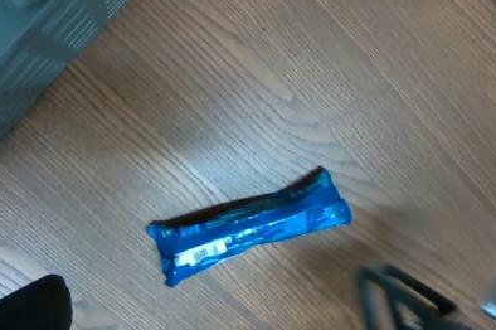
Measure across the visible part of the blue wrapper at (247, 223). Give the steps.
True span ≈ 18.1 cm
Endpoints: (161, 255), (337, 191)
Span in pixels = √((337 − 161)² + (255 − 191)²) = 187 px
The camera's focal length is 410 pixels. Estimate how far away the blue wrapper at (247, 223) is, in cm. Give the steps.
Distance from the camera = focal length × true span / span in pixels = 410 × 18.1 / 187 = 39.7 cm
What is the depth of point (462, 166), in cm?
48.8
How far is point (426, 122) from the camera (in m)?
0.468
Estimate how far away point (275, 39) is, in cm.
41.1
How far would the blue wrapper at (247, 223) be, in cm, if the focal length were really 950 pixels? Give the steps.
Distance from the camera = focal length × true span / span in pixels = 950 × 18.1 / 187 = 92.0 cm
